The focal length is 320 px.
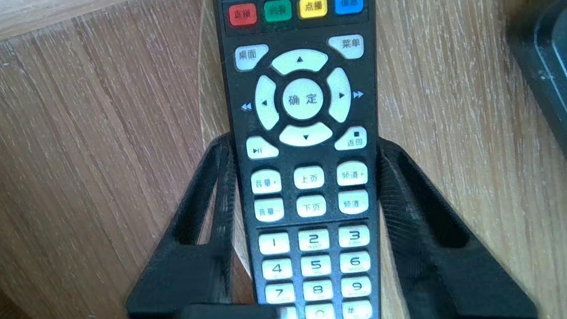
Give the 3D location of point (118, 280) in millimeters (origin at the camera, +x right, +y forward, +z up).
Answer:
(-121, 233, -88)

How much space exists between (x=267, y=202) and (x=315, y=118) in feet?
0.110

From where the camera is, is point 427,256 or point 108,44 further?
point 108,44

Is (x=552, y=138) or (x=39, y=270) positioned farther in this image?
(x=39, y=270)

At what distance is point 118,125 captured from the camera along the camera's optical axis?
206 millimetres

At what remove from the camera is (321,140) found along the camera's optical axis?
108 mm

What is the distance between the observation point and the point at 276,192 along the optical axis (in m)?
0.113

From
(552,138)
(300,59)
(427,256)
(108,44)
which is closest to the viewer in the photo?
(427,256)

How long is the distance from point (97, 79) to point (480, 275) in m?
0.219

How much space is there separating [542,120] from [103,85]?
24.4 centimetres

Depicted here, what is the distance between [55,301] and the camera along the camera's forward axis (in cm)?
22.9

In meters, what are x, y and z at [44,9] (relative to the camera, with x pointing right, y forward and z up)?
(-0.132, 0.171, 0.083)

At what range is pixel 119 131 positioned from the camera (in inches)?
8.14

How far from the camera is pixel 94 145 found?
207 mm

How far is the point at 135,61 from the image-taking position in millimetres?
200

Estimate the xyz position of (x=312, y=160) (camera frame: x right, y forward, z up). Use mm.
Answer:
(10, 110, 0)

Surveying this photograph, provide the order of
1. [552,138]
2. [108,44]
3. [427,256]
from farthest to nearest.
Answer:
1. [108,44]
2. [552,138]
3. [427,256]

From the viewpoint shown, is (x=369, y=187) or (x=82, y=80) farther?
(x=82, y=80)

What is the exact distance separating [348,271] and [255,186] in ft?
0.156

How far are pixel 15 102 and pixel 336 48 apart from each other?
8.16 inches

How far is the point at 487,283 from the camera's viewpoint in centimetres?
6.8

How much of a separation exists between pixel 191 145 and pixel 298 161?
0.126m

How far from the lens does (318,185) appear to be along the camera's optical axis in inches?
4.43
